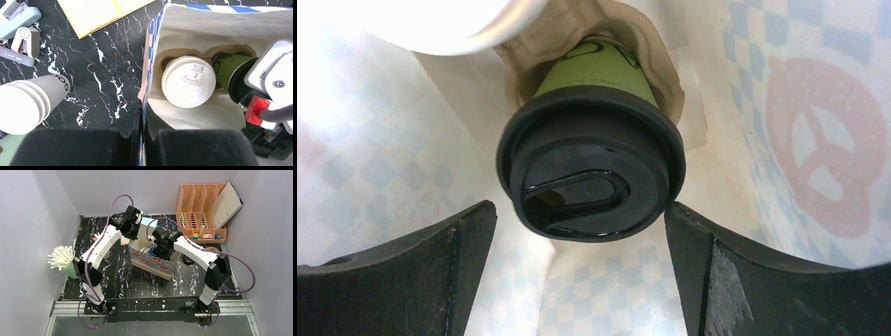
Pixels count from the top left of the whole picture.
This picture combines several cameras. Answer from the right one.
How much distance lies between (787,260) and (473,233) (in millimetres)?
108

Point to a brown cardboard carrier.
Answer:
(528, 63)

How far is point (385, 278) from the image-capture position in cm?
7.1

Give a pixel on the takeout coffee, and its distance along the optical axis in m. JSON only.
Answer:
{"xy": [595, 77], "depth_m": 0.136}

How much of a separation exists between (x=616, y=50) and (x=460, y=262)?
135 mm

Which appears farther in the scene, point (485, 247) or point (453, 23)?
point (485, 247)

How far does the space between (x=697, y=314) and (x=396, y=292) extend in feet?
0.300

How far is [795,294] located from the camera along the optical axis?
0.055m

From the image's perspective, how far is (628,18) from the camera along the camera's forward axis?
6.62 inches

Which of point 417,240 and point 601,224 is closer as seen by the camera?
point 417,240

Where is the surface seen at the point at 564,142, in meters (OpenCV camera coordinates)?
(-0.011, -0.010, 0.111)

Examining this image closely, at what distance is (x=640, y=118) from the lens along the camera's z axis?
120 millimetres

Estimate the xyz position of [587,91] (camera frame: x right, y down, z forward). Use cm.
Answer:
(-0.3, -3.0, 11.7)

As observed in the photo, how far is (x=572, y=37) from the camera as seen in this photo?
17.6 centimetres

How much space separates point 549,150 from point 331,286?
7.1cm

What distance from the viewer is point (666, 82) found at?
0.616 ft

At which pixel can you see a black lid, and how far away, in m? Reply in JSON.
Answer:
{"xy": [591, 168], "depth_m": 0.119}

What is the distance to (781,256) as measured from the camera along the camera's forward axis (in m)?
0.077

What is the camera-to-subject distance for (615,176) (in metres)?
0.121

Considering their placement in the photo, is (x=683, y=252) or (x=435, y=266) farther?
(x=683, y=252)
